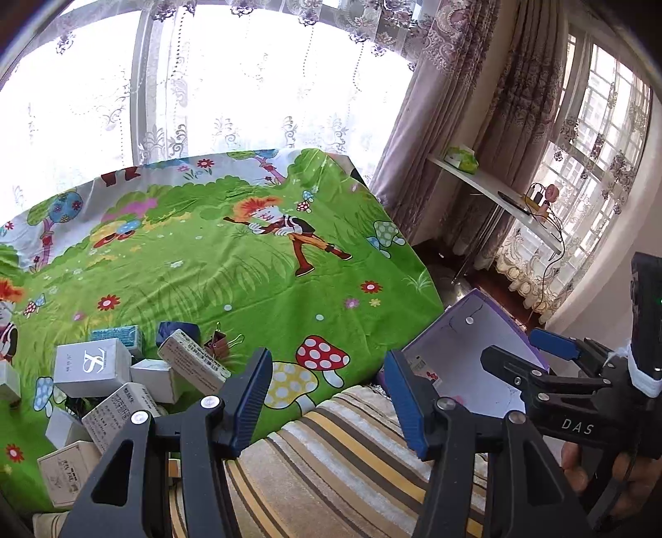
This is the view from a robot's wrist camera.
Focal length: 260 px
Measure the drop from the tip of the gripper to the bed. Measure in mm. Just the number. 148
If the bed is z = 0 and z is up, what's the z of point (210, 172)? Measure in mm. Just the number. 26
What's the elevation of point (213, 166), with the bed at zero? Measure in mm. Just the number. 33
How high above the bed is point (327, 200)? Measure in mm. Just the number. 29
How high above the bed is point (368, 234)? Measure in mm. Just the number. 16
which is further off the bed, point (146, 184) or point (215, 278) point (146, 184)
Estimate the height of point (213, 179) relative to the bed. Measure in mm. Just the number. 16
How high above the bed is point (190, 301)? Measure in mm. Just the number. 0
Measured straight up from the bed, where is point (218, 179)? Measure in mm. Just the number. 16
